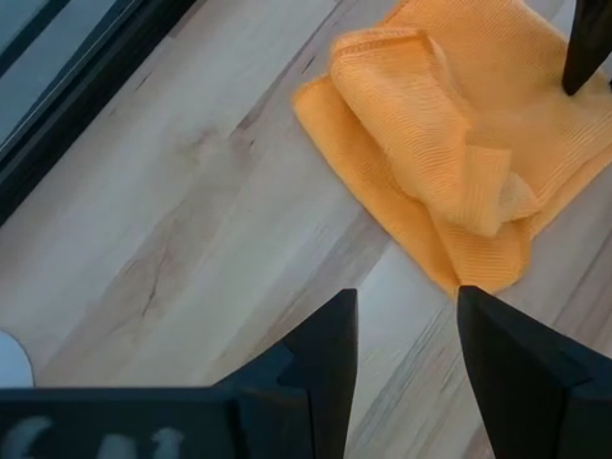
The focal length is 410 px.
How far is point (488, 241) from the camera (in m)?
0.225
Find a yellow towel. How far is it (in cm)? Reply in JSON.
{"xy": [458, 142], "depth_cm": 21.7}
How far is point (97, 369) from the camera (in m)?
0.251
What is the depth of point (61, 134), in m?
0.285
